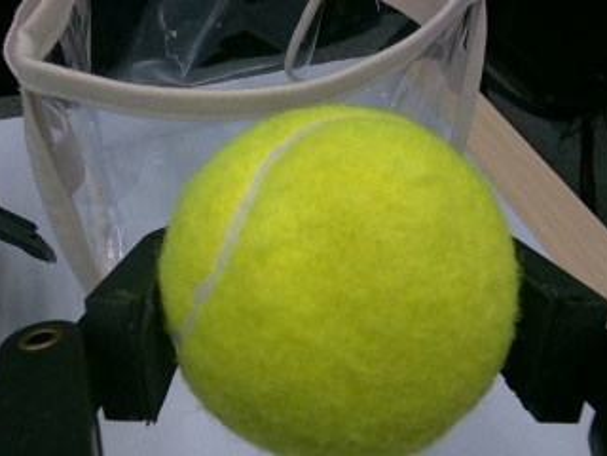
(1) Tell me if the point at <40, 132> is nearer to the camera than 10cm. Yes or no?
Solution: No
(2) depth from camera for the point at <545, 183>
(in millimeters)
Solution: About 435mm
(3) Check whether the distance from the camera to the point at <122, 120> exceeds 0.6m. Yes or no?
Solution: No
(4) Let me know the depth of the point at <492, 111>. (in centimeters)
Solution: About 49.4cm
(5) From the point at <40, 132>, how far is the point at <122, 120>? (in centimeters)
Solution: About 29.2cm
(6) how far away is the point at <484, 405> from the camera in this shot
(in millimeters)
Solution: About 284mm
